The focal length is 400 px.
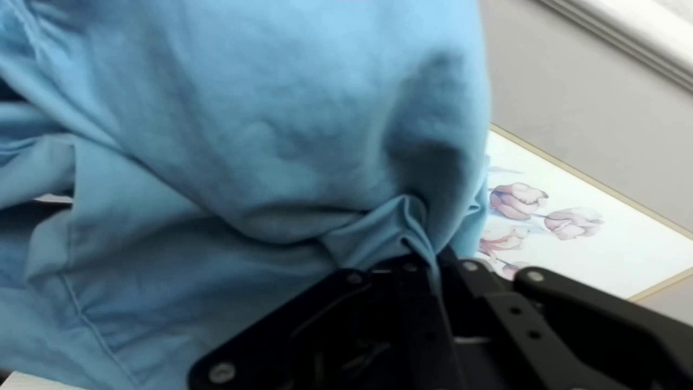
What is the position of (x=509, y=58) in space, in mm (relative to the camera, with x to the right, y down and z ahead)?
(118, -103, 293)

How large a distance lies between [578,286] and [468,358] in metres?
0.048

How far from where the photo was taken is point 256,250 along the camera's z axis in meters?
0.129

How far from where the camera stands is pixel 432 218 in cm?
12.1

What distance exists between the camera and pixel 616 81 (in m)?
0.286

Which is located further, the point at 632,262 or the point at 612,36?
the point at 632,262

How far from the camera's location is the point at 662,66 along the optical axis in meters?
0.269

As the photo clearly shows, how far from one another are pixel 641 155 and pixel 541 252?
14.1cm

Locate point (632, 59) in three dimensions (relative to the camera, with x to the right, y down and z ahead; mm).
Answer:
(194, -95, 273)

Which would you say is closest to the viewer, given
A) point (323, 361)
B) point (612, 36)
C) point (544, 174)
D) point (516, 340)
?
point (516, 340)

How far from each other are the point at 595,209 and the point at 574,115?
0.108m

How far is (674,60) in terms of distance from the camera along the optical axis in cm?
26.2

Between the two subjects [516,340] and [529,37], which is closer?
[516,340]

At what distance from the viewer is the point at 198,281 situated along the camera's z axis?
0.422 ft

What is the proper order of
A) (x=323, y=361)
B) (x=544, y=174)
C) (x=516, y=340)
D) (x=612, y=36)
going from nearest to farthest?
(x=516, y=340) < (x=323, y=361) < (x=612, y=36) < (x=544, y=174)

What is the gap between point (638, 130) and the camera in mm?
308

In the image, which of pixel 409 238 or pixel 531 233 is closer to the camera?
pixel 409 238

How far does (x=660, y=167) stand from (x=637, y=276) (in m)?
0.148

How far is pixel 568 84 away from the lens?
0.296 metres

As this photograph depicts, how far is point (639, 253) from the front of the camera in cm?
39.3

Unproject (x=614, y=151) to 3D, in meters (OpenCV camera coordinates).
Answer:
(0.215, -0.038, 0.324)

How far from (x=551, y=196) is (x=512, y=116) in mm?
97
